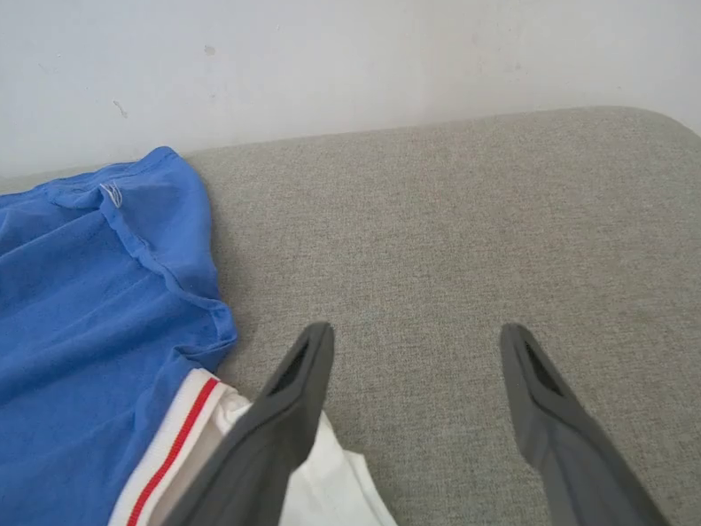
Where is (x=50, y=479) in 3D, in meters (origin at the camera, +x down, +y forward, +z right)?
(0.093, 0.201, -0.129)

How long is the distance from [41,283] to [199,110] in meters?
0.30

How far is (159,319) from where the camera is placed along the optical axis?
24.1cm

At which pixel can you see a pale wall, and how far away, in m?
[385,33], 0.447 m

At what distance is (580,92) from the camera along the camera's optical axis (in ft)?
1.54

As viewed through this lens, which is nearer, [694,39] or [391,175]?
[391,175]

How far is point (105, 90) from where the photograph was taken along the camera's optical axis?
0.52m

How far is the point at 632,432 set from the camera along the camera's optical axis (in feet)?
0.57

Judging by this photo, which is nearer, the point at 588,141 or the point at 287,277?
the point at 287,277

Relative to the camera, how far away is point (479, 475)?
17.3 cm

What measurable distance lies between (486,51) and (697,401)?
15.53 inches

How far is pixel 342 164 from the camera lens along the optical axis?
359 mm

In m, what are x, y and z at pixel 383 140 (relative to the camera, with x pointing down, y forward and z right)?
(-0.106, 0.385, 0.028)

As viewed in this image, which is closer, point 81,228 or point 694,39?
point 81,228

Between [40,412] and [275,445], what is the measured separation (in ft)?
0.68

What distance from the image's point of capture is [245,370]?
22.8cm

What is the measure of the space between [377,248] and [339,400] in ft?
0.33

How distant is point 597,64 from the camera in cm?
44.5
